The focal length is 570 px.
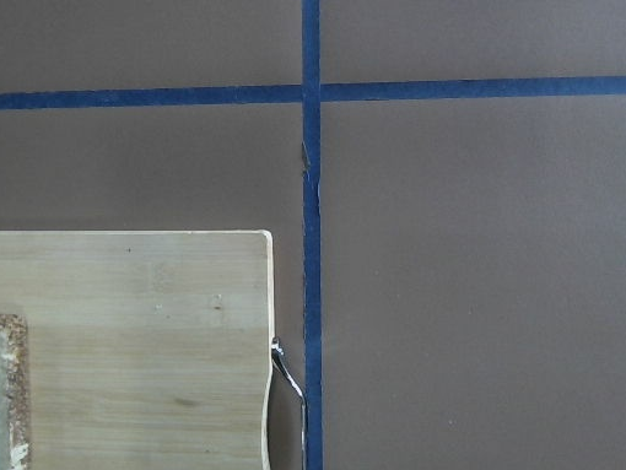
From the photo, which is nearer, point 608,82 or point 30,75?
point 608,82

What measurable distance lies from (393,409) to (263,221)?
134 millimetres

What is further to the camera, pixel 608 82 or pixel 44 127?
pixel 44 127

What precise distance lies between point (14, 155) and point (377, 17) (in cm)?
23.4

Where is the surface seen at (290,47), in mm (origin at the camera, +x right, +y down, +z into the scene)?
(-13, -109, 327)

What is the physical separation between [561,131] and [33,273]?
0.32m

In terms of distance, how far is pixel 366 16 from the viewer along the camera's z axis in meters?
0.32

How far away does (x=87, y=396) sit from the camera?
338 mm

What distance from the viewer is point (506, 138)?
0.32 m

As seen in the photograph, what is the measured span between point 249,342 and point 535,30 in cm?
24.0

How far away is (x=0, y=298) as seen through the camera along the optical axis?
0.34 metres

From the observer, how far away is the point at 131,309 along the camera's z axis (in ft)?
1.09

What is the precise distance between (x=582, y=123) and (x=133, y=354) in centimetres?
28.8

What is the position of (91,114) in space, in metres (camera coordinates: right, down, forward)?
(-0.134, -0.073, 0.342)

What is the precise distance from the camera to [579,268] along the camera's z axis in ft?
1.05

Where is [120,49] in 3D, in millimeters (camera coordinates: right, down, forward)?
(-115, -111, 337)

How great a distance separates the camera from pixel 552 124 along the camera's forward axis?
1.037ft

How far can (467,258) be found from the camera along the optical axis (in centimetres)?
32.6

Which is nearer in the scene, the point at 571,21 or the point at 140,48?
the point at 571,21

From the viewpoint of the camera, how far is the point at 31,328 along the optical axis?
0.34 meters

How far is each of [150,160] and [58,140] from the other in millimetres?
59
